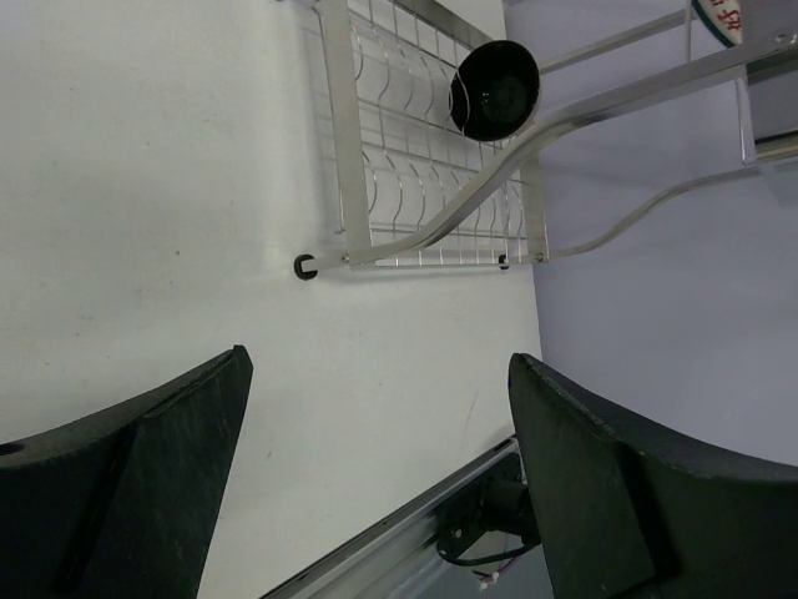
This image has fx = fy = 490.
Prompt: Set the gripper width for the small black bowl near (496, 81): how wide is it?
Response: around 10.9cm

